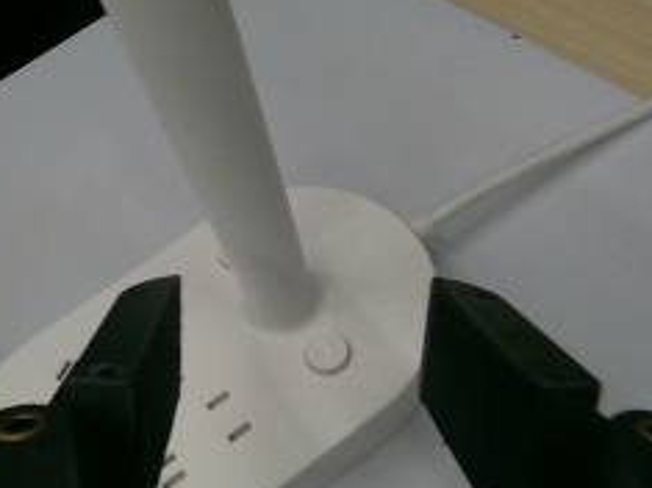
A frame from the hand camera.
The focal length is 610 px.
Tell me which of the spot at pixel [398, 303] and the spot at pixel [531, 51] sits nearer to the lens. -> the spot at pixel [398, 303]
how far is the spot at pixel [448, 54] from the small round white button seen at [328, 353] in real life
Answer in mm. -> 183 mm
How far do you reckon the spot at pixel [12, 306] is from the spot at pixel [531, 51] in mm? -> 267 mm
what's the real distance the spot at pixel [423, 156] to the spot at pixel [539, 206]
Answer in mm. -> 53 mm
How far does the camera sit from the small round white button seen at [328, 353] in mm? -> 189 mm
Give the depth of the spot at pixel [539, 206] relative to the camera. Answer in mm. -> 251 mm
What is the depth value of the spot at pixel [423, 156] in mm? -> 273 mm
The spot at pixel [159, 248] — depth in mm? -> 264 mm
